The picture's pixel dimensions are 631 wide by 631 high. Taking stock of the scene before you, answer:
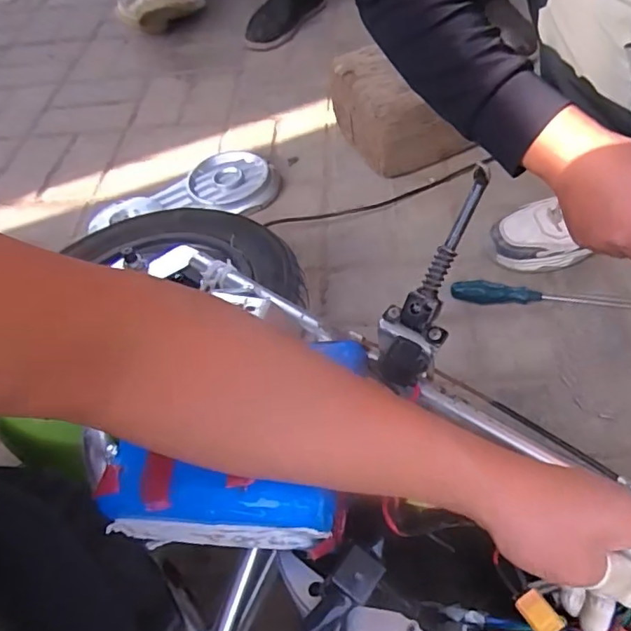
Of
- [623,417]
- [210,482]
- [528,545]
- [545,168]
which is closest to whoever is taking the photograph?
[528,545]

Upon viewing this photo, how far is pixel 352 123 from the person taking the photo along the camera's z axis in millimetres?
855

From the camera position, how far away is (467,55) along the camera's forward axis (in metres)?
0.436

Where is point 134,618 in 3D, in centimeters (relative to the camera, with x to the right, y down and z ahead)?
(-11.1, 19.1, 35.9)

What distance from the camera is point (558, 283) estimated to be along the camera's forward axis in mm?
686

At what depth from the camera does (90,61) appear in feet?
4.208

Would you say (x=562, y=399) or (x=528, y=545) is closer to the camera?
(x=528, y=545)

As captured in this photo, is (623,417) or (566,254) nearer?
(623,417)

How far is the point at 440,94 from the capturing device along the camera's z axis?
1.518 feet

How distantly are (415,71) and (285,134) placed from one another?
1.793ft

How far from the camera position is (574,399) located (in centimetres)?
57.7

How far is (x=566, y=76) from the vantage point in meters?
0.492

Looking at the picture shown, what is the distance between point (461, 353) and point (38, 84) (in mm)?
1119

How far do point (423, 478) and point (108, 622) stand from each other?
223mm

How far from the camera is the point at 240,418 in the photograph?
28.4cm

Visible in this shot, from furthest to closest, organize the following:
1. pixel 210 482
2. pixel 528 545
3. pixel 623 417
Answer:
pixel 623 417 → pixel 210 482 → pixel 528 545

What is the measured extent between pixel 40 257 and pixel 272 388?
0.130 m

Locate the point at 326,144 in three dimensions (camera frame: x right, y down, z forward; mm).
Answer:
(24, -298, 929)

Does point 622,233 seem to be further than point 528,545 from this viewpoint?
Yes

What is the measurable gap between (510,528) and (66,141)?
1.080 metres

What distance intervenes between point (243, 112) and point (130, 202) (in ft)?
0.957

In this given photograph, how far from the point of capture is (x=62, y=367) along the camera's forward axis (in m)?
0.262

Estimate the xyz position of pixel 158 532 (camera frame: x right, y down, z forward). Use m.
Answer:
(-0.096, 0.136, 0.353)
